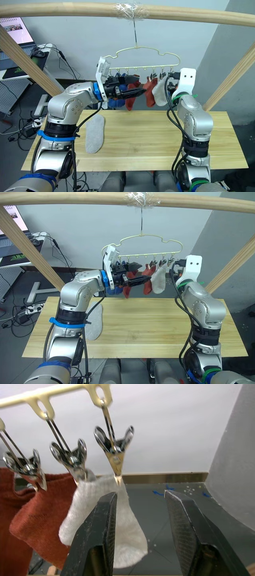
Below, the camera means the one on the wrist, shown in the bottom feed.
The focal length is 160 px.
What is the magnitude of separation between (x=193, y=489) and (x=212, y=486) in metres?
0.11

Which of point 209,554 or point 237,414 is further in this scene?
point 237,414

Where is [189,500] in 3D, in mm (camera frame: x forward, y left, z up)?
(81, -32, -11)

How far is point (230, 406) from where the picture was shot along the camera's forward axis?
0.72 m

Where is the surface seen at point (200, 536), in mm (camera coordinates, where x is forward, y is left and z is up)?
(62, -29, -23)

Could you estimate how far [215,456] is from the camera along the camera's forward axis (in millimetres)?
885

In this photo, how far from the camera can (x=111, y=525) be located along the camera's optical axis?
0.07 meters

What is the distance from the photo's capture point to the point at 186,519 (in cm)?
7.1

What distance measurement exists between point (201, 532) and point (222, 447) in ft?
3.01

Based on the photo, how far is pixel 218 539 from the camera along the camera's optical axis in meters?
0.06

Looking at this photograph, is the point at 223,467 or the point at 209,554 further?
the point at 223,467

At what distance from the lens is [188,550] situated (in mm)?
68

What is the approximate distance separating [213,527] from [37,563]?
0.94m

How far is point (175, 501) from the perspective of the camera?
8.7 cm

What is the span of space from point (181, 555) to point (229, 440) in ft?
2.92

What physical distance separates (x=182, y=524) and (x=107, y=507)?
0.04 m

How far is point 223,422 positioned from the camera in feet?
2.52

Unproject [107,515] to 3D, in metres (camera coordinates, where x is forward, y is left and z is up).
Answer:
(0.073, 0.009, -0.016)

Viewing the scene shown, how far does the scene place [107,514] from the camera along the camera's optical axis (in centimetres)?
7.3

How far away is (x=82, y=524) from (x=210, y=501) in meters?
1.00

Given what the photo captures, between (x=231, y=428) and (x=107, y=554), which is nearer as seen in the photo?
(x=107, y=554)
